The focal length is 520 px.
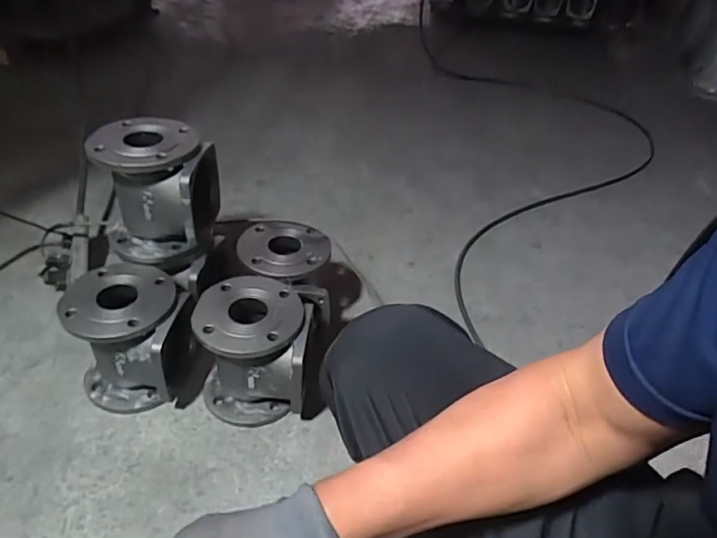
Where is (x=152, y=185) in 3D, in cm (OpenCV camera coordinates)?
(-31.4, -12.7, 79.7)

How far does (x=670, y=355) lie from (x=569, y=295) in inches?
38.46

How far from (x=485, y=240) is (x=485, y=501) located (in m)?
1.058

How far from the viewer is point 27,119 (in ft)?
4.009

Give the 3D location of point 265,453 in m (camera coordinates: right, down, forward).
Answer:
(-0.152, 0.303, 0.857)

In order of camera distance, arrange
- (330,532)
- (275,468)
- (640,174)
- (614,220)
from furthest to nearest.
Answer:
(640,174) > (614,220) > (275,468) > (330,532)

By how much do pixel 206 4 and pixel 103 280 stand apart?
1025 millimetres

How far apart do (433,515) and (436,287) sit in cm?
87.0

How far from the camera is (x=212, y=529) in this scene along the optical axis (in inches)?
13.89

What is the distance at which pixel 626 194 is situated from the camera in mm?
1667

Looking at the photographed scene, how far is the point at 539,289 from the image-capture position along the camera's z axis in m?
1.220

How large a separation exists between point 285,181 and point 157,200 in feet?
1.687

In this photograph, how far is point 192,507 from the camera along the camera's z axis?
77.8cm

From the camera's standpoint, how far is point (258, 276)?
0.899 metres

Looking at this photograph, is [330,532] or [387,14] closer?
[330,532]

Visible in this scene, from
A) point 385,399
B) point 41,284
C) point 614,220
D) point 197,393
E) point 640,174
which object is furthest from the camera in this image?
point 640,174

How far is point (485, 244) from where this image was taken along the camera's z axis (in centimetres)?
136.2

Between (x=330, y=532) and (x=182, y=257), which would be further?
(x=182, y=257)

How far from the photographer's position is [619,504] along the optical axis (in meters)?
0.410

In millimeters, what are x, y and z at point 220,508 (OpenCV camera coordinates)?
(-207, 360, 785)

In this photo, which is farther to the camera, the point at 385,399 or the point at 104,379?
the point at 104,379

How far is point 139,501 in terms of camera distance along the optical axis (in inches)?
30.79

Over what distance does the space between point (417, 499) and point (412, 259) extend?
910 mm
